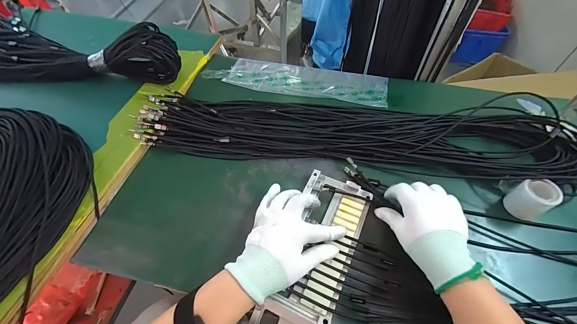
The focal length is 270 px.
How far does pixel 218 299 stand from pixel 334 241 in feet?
0.55

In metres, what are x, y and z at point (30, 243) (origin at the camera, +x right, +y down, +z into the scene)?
(-0.337, 0.107, 0.354)

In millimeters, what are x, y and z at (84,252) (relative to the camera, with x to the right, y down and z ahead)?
(-282, 126, 376)

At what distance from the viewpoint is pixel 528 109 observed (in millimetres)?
527

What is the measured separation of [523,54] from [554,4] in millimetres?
260

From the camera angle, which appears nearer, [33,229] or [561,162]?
[33,229]

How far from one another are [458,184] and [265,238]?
12.70 inches

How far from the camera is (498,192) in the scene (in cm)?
41.7

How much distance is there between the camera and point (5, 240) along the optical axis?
1.137 feet

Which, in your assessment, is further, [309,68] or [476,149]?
[309,68]

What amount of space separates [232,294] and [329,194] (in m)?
0.20

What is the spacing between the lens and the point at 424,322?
30.6 cm

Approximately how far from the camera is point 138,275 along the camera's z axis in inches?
13.82

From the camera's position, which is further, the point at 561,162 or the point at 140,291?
the point at 140,291

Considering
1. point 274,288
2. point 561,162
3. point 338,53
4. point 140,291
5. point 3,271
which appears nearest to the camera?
point 274,288

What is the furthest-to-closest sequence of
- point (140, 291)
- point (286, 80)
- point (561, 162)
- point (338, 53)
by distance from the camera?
point (338, 53) > point (140, 291) > point (286, 80) > point (561, 162)

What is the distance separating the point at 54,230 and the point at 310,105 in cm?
45.1

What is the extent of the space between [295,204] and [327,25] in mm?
671

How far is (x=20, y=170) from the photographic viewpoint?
0.37 metres

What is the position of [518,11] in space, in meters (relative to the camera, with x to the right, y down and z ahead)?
(1.514, -0.996, 1.786)

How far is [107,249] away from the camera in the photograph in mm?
378

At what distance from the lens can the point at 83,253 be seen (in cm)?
37.4

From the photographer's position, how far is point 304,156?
466 millimetres
